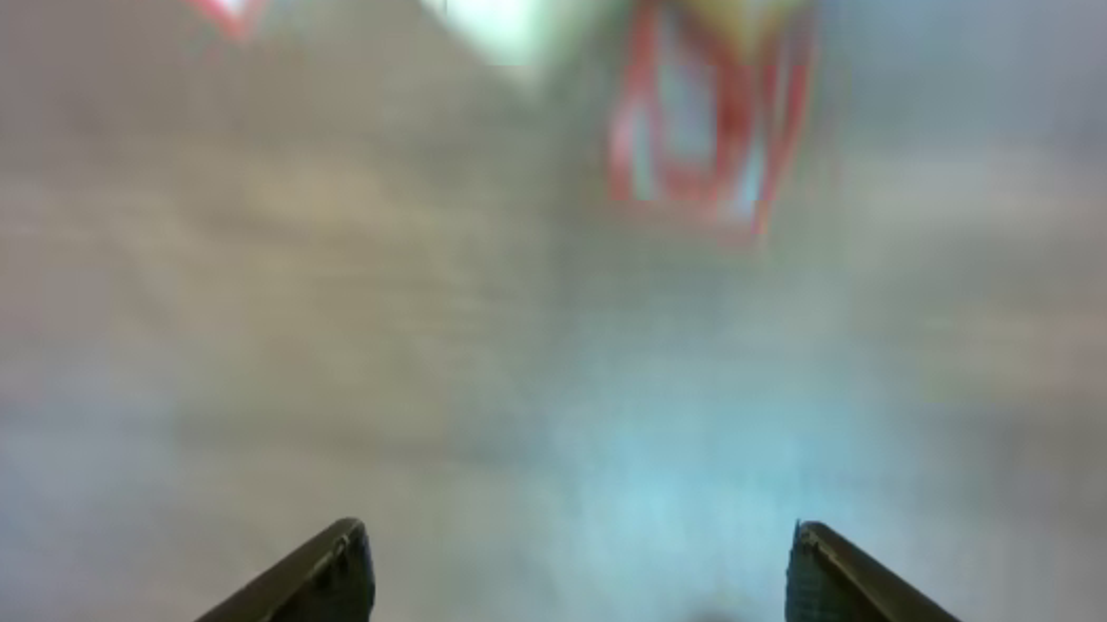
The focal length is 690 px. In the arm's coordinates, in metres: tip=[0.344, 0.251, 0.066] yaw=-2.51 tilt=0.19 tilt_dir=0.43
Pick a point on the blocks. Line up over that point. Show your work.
Blocks: pixel (709, 110)
Going straight down, the gripper lands at: (633, 338)
Error right in the picture ≈ 0.013 m
Error up in the picture ≈ 0.052 m
Picture right, in the arm's axes = (cos(yaw), sin(yaw)) = (cos(-2.51), sin(-2.51)) = (-0.807, -0.590)
Picture up, in the arm's axes = (-sin(yaw), cos(yaw)) = (0.590, -0.807)
Move = error right * picture right + error up * picture up = 0.013 * (-0.807, -0.590) + 0.052 * (0.590, -0.807) = (0.020, -0.050) m
Goal = tip + move = (0.344, 0.251) + (0.020, -0.050) = (0.364, 0.201) m
Length of the move = sqrt(0.020^2 + (-0.050)^2) = 0.054 m
Already lined up (within 0.02 m)? 0.054 >= 0.02, so no
